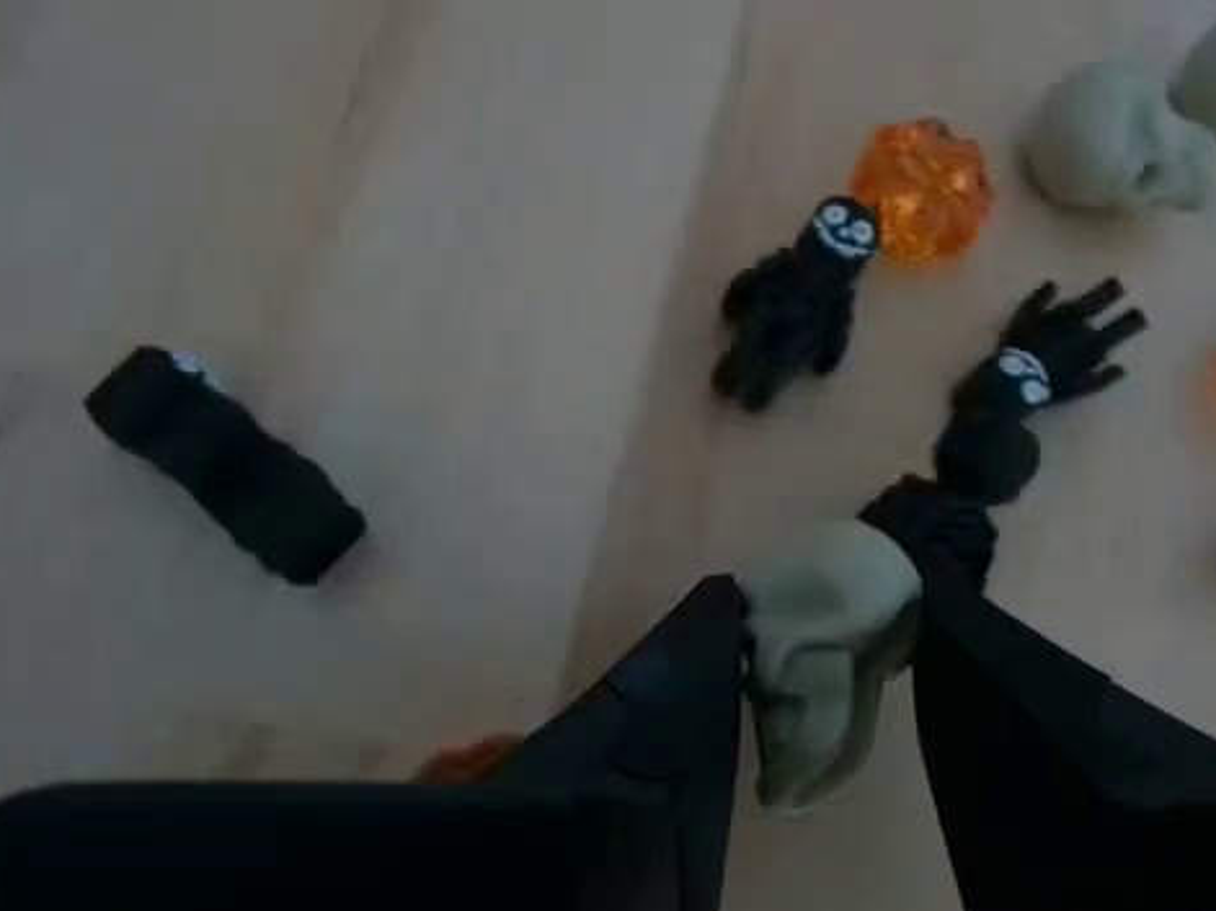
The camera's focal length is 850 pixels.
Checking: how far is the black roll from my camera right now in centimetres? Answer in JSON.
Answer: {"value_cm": 9.6}
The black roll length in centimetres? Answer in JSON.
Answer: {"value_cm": 3.4}
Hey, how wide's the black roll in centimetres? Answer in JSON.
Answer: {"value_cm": 1.1}
